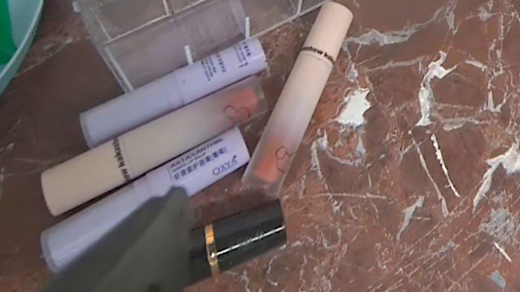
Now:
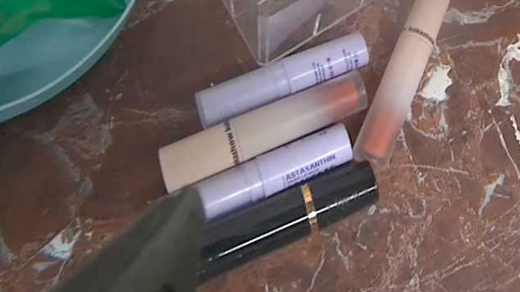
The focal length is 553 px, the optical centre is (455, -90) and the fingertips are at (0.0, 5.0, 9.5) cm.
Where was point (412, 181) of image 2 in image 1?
[327, 211]
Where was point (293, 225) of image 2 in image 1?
[194, 266]
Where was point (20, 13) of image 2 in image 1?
out of view
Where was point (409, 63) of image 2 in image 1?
[304, 83]
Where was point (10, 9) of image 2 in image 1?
out of view
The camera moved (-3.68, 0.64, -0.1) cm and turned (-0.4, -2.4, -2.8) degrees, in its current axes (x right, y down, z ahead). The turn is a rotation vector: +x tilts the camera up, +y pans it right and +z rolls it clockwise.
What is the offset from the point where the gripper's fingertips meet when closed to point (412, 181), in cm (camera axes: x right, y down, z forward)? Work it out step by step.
Same point in image 1: (327, 211)
Lens distortion: small
With the camera's turn undone = (327, 211) rotated by (0.4, 2.4, 2.8) degrees = (337, 197)
Parallax in x = 337 - 412 = -75 px
Pixels from centre = 337 - 455 = -118 px
Depth = (focal length × move right - pixels from centre × move ahead) / parallax = (553 × (-3.68) - (-118) × (-0.1)) / (-75) = (-2035.04 - 11.8) / (-75) = -2046.84 / (-75) = 27.3 cm
Right of the camera ≈ -2.1 cm
Down from the camera ≈ 12.6 cm
Offset = (right, down, depth) - fingertips = (-2.1, 12.6, 27.3) - (0.0, 5.0, 9.5) = (-2.1, 7.6, 17.8) cm
Between the fingers? no
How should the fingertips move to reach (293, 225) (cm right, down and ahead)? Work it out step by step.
Same point in image 1: (194, 266)
Lens distortion: small
With the camera's turn undone = (194, 266) rotated by (0.4, 2.4, 2.8) degrees = (206, 242)
Parallax in x = 206 - 293 = -87 px
Pixels from centre = 206 - 455 = -249 px
Depth = (focal length × move right - pixels from centre × move ahead) / parallax = (553 × (-3.68) - (-249) × (-0.1)) / (-87) = (-2035.04 - 24.9) / (-87) = -2059.94 / (-87) = 23.7 cm
Right of the camera ≈ -7.0 cm
Down from the camera ≈ 12.7 cm
Offset = (right, down, depth) - fingertips = (-7.0, 12.7, 23.7) - (0.0, 5.0, 9.5) = (-7.0, 7.7, 14.2) cm
Between the fingers? no
